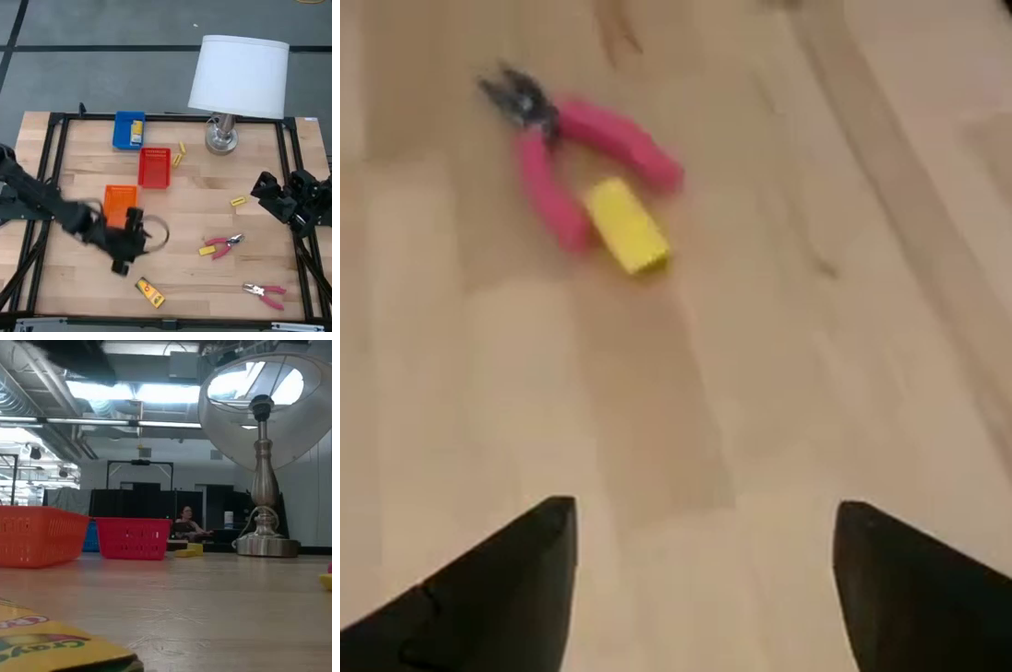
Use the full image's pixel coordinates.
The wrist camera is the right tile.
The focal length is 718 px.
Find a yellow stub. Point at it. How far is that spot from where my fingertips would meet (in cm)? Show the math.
Where the fingertips would meet: pixel (703, 531), depth ≈ 11.0 cm
Yellow stub: pixel (626, 222), depth ≈ 32.0 cm
Ahead = object depth − fingertip depth = 32.0 − 11.0 = 21.0 cm
Right of the fingertips ≈ -1.5 cm
Down from the fingertips ≈ -10.1 cm
Total distance = √(ahead² + right² + down²) = √(21.0² + (-1.5)² + (-10.1)²) = 23.4 cm
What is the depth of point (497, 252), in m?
0.344
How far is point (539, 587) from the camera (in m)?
0.082
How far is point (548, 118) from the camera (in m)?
0.355
